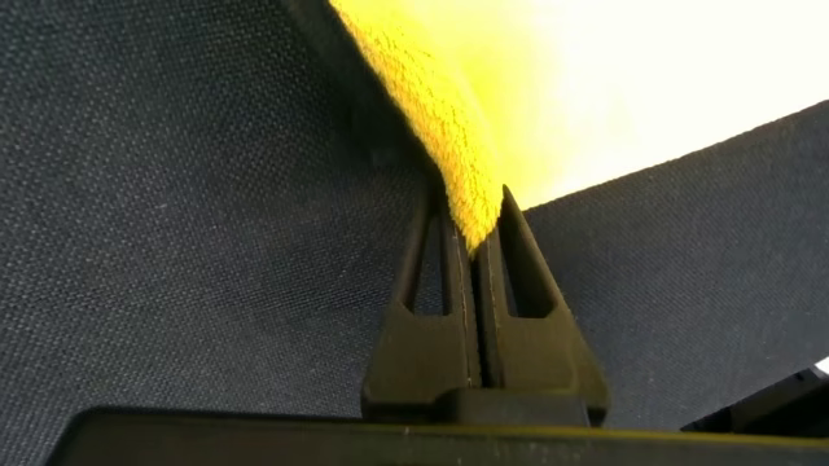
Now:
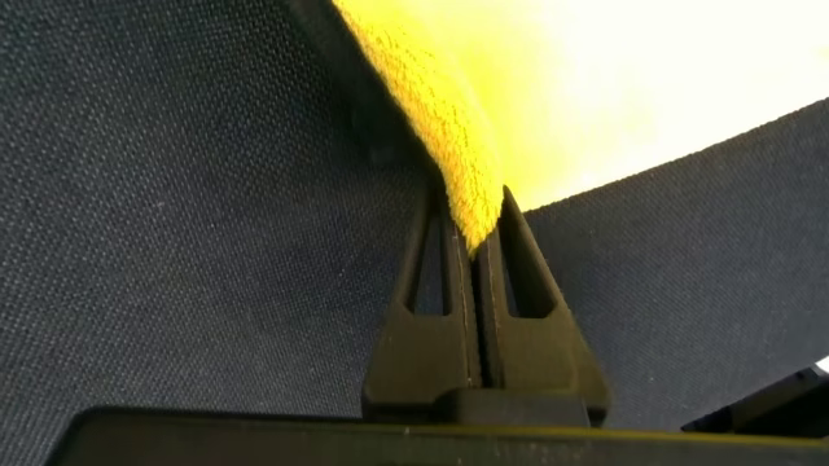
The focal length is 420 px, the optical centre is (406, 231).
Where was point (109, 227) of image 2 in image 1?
[112, 228]
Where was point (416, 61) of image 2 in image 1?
[416, 65]
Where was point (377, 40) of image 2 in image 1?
[375, 41]
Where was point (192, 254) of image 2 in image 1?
[194, 255]
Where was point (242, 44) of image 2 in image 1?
[244, 48]
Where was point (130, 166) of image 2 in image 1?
[133, 168]
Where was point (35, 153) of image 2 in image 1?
[40, 155]
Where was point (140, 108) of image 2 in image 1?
[143, 111]
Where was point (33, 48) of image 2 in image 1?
[38, 52]
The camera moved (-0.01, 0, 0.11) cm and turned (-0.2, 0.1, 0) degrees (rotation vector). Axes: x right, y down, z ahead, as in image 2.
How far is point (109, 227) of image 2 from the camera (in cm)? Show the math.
Match in image 1: (112, 228)
Lens distortion: small
Corrected for the turn = (112, 228) rotated by (0.2, -0.1, 0) degrees = (111, 227)
Parallax in x = 111 - 109 = 2 px, too small to triangulate
Estimated depth ≈ 10.9 cm
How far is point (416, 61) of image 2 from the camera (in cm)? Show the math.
Match in image 1: (416, 65)
Lens distortion: small
Corrected for the turn = (416, 65) rotated by (0.2, -0.1, 0) degrees = (415, 63)
Parallax in y = 63 - 61 = 2 px, too small to triangulate
Estimated depth ≈ 10.2 cm
